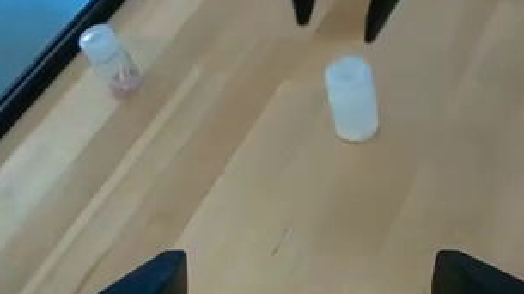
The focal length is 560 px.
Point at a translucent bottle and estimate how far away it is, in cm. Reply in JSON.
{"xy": [102, 45], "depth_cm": 49.2}
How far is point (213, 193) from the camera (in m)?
0.434
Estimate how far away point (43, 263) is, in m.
0.436
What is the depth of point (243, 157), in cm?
44.9
